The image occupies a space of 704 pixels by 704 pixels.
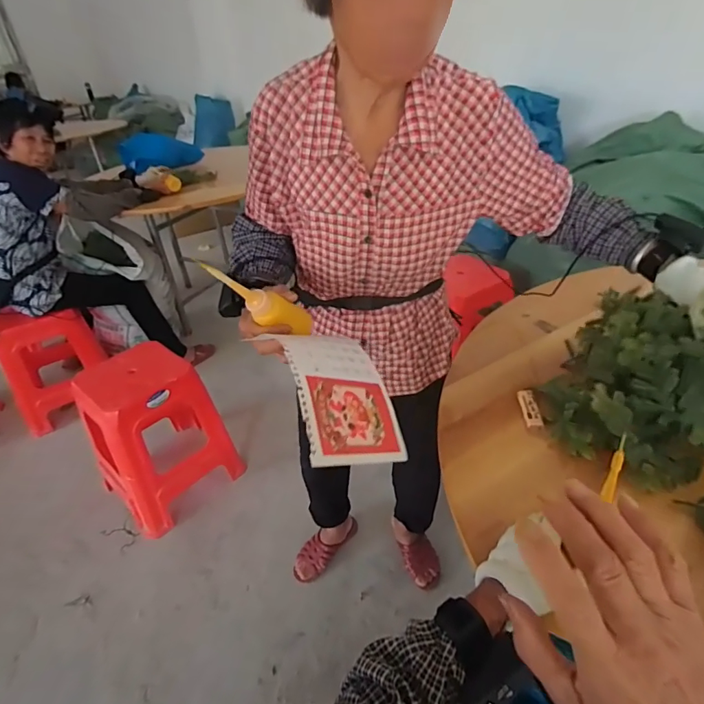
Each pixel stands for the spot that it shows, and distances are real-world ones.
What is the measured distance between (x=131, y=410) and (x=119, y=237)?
0.960m

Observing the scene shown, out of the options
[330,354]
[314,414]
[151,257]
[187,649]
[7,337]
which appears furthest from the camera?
[151,257]

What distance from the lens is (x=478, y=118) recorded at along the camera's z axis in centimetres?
61.9

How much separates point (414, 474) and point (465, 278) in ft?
2.681

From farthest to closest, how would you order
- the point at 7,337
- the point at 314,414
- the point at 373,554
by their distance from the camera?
the point at 7,337, the point at 373,554, the point at 314,414

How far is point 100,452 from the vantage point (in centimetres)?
135.8

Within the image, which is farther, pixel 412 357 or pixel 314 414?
pixel 412 357

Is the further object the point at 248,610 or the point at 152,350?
the point at 152,350

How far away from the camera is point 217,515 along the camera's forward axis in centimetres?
146.5

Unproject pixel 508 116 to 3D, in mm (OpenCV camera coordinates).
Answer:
(215, -323, 629)

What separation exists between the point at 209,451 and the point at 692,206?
1671mm

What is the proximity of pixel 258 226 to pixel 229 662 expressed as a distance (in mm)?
1036

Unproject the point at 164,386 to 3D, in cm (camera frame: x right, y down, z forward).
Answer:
(-53.9, 9.8, 131.9)

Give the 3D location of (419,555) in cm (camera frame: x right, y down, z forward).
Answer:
(18.8, 56.7, 127.5)

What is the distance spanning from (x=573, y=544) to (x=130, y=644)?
1.317 m

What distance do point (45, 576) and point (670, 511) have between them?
1.504 m

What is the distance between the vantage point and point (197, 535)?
1.411 m

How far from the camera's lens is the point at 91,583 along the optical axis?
50.04 inches

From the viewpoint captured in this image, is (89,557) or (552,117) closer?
(89,557)

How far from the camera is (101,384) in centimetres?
128.6

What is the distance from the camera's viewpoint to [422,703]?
377 mm

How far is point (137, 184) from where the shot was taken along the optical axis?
1958mm

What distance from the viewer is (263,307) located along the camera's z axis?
1.874 ft
